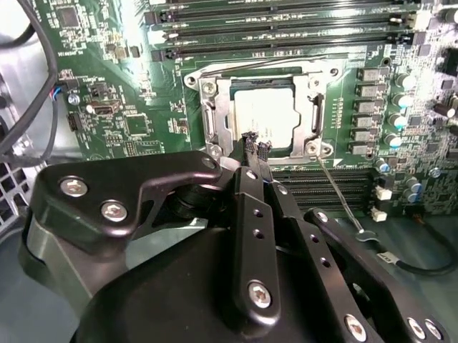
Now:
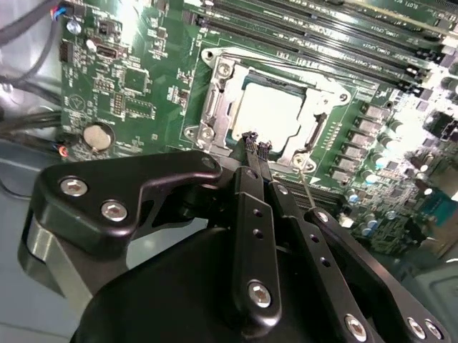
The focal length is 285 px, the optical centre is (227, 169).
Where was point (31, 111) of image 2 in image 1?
hidden
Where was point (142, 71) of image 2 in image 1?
[140, 115]
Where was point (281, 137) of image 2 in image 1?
[286, 132]
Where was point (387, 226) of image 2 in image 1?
[436, 185]
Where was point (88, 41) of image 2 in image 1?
[87, 107]
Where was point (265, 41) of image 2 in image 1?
[237, 48]
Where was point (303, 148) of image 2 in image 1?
[312, 134]
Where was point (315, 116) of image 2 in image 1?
[312, 100]
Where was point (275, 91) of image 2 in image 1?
[263, 90]
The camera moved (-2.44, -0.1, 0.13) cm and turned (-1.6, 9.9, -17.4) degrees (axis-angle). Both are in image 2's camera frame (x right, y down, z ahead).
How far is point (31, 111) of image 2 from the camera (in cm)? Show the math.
In image 1: hidden, so can't triangulate
Depth ~ 22.7 cm
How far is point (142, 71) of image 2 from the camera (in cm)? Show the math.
In image 1: (140, 115)
Lens distortion: small
With the camera's turn undone = (140, 115) rotated by (1.6, -9.9, 17.4) degrees = (106, 70)
Shift in x = 106 - 142 = -36 px
Pixels from centre = 106 - 227 = -121 px
Depth = (focal length * move right - pixels from centre * move ahead) / shift = (285 * (-2.44) - (-121) * 0.13) / (-36) = (-695.4 - (-15.73)) / (-36) = -679.67 / (-36) = 18.9 cm
